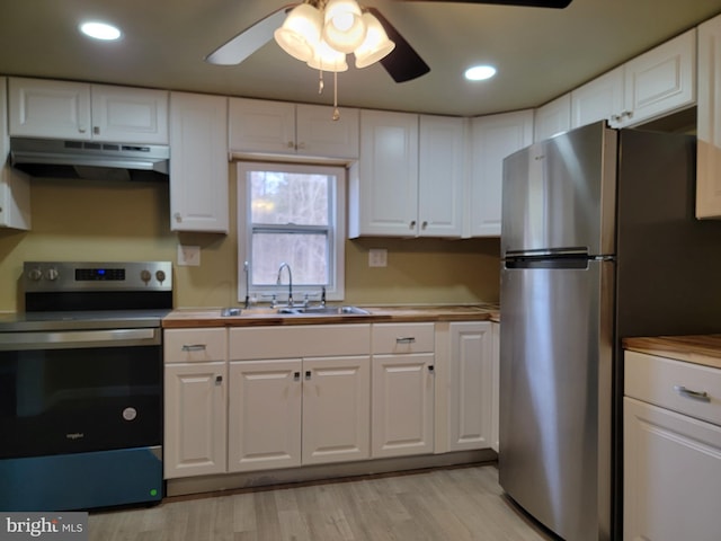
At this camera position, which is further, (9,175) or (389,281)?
(389,281)

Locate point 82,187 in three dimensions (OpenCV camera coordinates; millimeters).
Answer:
(-1644, -490, 2604)

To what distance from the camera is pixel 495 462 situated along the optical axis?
2.70 m

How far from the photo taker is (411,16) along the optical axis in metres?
1.73

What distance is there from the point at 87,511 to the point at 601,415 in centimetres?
236

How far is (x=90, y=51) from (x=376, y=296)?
2.08m

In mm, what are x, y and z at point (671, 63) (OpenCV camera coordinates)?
(1352, -897, 1909)

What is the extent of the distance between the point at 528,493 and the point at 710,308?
1.12 meters

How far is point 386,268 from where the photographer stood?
3074mm

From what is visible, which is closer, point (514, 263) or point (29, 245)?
point (514, 263)

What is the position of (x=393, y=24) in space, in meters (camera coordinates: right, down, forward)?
(0.14, -1.01, 1.80)

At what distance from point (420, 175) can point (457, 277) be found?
83 centimetres

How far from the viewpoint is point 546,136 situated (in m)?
2.64

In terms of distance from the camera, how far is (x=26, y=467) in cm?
203

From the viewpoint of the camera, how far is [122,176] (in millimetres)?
2512

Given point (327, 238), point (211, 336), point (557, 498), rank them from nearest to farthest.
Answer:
point (557, 498), point (211, 336), point (327, 238)

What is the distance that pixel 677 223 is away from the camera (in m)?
1.77

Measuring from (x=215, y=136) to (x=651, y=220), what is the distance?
221 cm

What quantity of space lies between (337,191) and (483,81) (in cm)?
112

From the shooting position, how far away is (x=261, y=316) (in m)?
2.35

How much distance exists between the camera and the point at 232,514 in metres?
2.11

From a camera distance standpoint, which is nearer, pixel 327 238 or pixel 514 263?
pixel 514 263

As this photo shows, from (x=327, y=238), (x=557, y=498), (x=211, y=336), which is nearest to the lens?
(x=557, y=498)
